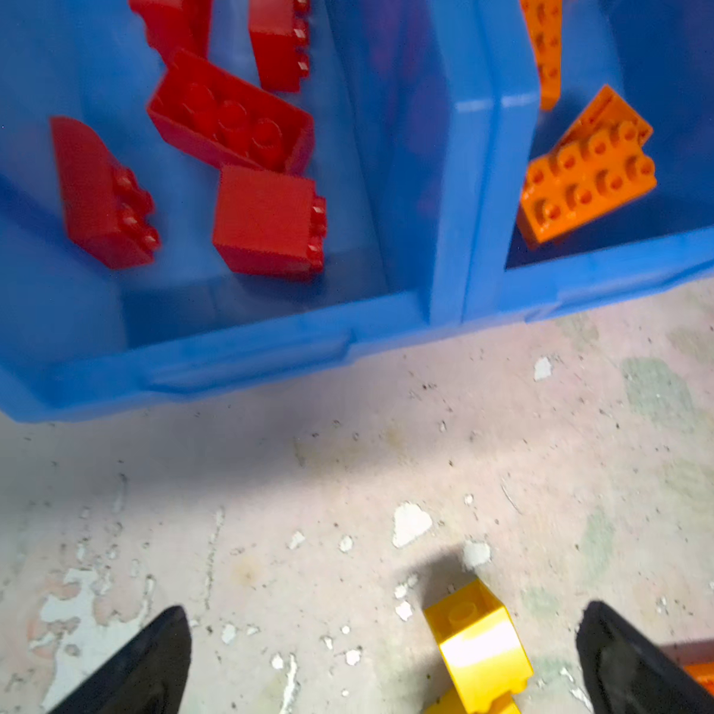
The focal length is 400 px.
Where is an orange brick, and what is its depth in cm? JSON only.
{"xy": [597, 172], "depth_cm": 17.5}
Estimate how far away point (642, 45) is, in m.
0.204
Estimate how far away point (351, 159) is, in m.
0.201
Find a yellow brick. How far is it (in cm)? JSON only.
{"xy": [470, 623], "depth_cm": 16.3}
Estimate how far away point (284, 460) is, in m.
0.189
